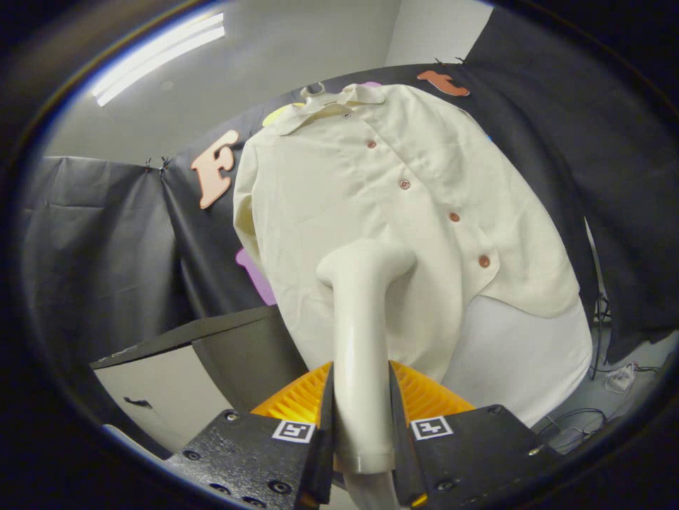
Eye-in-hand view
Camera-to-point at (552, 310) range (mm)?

192

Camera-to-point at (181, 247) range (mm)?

737

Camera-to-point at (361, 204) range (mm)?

298

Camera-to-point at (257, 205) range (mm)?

334

